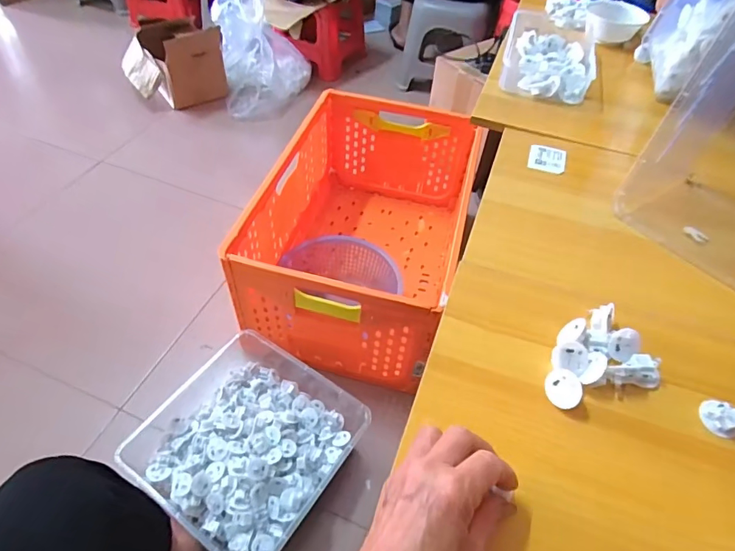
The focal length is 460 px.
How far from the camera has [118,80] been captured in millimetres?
2375

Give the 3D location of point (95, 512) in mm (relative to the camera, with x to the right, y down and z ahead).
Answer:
(-238, 207, 406)

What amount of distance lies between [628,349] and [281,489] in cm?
54.3

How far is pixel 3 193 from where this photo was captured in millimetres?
1185

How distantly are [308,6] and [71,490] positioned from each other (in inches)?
64.01

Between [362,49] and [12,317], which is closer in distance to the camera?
[12,317]

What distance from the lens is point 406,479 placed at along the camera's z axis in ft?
1.010

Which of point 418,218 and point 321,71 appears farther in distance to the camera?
point 321,71

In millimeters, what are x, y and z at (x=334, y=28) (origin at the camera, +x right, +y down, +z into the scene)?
(-122, -910, 1710)

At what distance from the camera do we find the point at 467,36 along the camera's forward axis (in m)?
1.603

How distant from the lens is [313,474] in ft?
2.481

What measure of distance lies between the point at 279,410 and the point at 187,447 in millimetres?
160

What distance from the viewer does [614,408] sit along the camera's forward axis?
41.4cm

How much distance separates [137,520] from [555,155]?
662mm

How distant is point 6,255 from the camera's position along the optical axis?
116.0 cm

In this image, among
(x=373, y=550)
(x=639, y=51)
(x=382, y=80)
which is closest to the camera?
(x=373, y=550)

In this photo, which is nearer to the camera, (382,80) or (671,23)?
(671,23)

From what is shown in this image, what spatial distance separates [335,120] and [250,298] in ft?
1.901

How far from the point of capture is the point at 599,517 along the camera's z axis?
1.162 feet

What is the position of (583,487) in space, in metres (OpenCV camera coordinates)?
(0.171, 0.168, 0.368)

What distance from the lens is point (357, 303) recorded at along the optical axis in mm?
783

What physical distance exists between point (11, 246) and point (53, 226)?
105 mm

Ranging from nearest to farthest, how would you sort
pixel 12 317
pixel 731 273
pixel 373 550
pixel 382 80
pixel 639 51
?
pixel 373 550 < pixel 731 273 < pixel 639 51 < pixel 12 317 < pixel 382 80
